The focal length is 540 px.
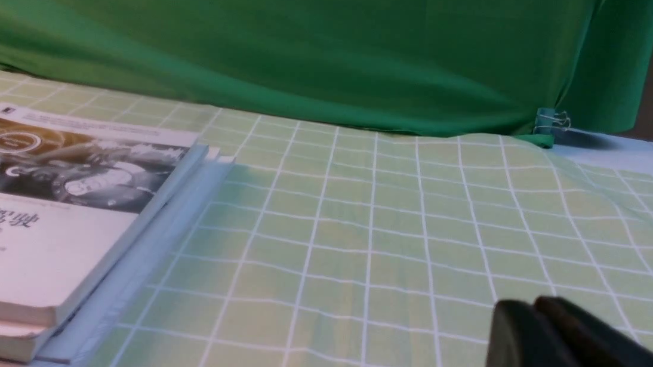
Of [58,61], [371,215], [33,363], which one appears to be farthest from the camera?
[58,61]

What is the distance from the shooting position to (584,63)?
1.969ft

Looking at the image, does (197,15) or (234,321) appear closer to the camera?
(234,321)

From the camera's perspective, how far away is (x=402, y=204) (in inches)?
17.75

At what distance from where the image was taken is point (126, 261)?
0.340 metres

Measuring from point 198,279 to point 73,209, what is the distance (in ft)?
0.292

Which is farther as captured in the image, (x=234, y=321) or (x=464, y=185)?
(x=464, y=185)

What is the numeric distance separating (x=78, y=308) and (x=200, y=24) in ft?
1.309

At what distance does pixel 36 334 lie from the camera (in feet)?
0.873

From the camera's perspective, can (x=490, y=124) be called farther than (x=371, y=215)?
Yes

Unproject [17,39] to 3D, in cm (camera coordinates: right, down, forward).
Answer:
(-36.7, -17.1, 65.6)

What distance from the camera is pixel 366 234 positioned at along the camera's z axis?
0.410 metres

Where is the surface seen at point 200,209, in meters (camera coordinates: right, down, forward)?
(-0.097, 0.020, 0.420)

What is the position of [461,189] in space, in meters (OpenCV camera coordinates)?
(0.120, 0.005, 0.480)

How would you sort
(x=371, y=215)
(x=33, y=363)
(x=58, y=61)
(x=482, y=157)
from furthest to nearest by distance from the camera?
(x=58, y=61) > (x=482, y=157) > (x=371, y=215) > (x=33, y=363)

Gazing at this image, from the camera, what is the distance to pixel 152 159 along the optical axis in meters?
0.414

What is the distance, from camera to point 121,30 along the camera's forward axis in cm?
63.9

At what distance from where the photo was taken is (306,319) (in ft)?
1.072

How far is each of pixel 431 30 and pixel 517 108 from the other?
0.136 meters

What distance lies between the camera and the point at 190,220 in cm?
40.4

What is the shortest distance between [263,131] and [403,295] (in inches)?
10.25

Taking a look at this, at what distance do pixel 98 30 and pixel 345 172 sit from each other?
362mm

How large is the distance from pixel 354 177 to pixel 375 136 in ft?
0.308
